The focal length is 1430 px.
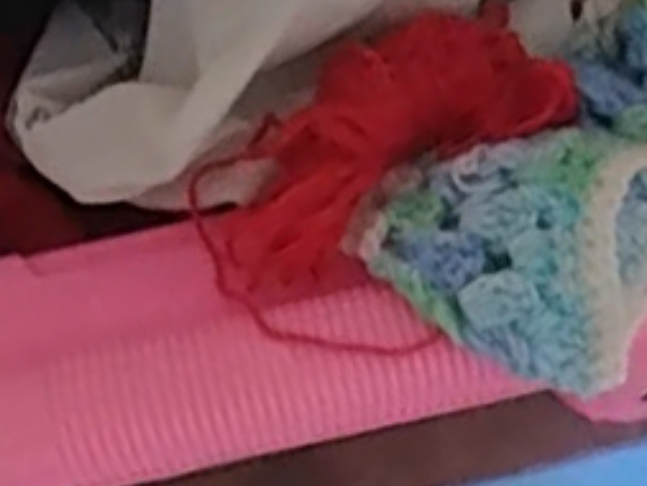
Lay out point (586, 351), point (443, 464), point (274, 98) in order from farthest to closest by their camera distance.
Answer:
point (443, 464)
point (274, 98)
point (586, 351)

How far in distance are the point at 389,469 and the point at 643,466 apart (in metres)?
0.249

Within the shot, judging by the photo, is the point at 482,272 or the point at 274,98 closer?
the point at 482,272

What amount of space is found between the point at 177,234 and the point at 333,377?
57 millimetres

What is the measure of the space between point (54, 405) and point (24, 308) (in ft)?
0.088

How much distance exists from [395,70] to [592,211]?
5.9cm

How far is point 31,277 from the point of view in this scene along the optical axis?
0.337 m

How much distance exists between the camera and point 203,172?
0.336 metres

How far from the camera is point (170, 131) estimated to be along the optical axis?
0.304 metres

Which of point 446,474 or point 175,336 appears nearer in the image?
point 175,336

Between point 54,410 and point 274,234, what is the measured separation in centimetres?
6.2

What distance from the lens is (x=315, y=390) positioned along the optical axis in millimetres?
317

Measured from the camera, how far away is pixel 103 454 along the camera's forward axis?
319mm

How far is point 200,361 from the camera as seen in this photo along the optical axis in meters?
0.316

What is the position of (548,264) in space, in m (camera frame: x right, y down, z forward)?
(0.047, 0.005, 0.299)

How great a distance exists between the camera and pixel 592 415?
0.513m

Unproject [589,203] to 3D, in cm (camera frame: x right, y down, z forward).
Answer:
(5.6, -0.8, 29.9)

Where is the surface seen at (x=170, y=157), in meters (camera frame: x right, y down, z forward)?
(-0.033, -0.018, 0.307)

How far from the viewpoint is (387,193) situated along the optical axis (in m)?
0.324

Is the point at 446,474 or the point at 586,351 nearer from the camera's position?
the point at 586,351

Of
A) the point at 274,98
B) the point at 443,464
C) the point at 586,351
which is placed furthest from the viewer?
the point at 443,464

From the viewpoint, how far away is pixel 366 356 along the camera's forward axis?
0.312m

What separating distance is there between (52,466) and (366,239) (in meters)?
0.086
